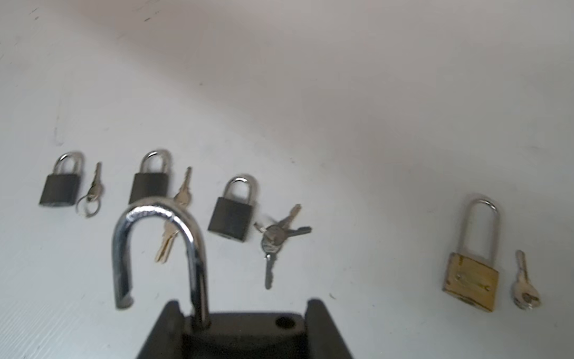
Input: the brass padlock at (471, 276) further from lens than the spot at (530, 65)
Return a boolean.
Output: False
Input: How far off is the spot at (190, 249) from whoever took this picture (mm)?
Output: 91mm.
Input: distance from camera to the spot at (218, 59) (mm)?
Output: 372mm.
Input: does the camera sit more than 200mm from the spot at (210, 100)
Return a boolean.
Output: True
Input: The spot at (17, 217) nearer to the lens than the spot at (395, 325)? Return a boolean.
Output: False
